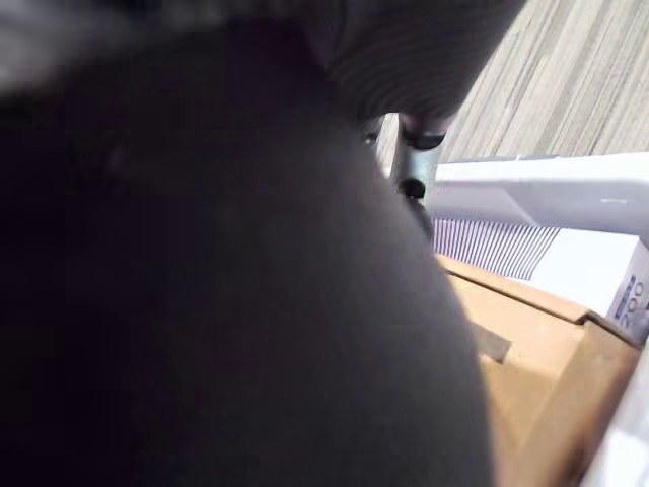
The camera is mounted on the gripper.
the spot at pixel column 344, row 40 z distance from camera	0.060 meters
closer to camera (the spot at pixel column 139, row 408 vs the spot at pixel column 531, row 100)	the spot at pixel column 139, row 408
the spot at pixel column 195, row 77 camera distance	0.050 meters
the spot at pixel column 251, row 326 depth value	0.046 meters
